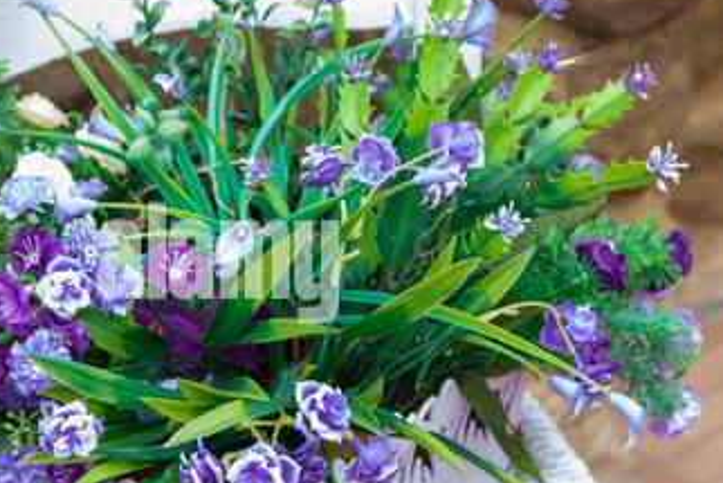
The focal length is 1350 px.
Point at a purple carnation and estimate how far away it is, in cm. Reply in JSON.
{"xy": [263, 477], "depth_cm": 68.9}
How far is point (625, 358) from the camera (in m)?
0.83
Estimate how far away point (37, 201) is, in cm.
75.4
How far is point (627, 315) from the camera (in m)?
0.83
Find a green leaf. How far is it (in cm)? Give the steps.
Pixel: (104, 385)
Opposite edges: (32, 360), (178, 398)
Size in pixels = √((178 − 32)² + (398 − 360)²) = 151 px
True size ≈ 8.3 cm
Depth = focal length × true size / size in pixels = 1350 × 8.3 / 151 = 74.2 cm
